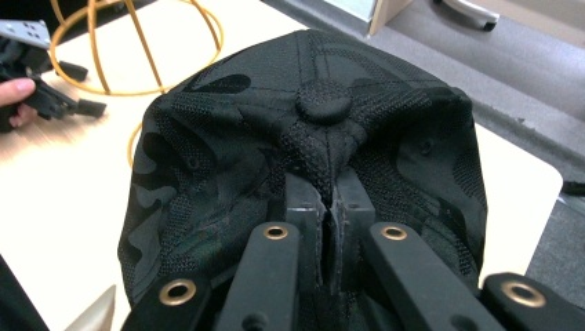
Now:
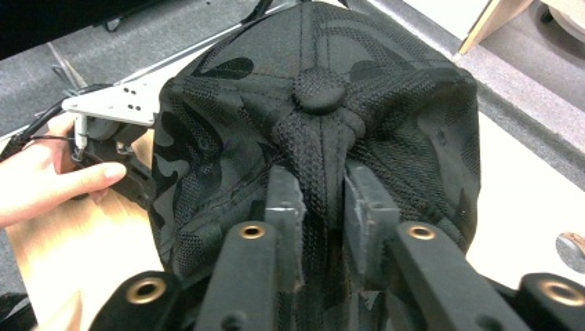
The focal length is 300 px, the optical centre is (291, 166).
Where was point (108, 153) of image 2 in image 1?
[19, 76]
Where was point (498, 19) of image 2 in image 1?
[396, 3]
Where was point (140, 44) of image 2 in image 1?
hidden
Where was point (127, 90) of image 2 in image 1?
[26, 24]
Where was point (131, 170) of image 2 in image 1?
[41, 89]
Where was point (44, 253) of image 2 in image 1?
out of view
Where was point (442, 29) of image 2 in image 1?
[351, 16]
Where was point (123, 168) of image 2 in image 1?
[32, 82]
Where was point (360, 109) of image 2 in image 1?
moved
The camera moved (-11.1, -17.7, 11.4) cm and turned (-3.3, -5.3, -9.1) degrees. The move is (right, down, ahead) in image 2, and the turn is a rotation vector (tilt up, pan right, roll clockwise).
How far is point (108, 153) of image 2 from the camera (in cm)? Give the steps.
Match in image 1: (19, 76)
Lens distortion: small
With the camera's turn undone = (19, 76) rotated by (3.3, 5.3, 9.1) degrees = (78, 26)
Shift in y = 26 − 153 = -127 px
Pixels from centre = 26 − 166 = -140 px
Depth = (focal length × move down − pixels from centre × move ahead) / shift = (300 × (-17.7) − (-140) × 11.4) / (-127) = (-5310 − (-1596)) / (-127) = -3714 / (-127) = 29.2 cm
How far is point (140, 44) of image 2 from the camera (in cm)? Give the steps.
Match in image 1: hidden, so can't triangulate
Estimated depth ≈ 140.1 cm
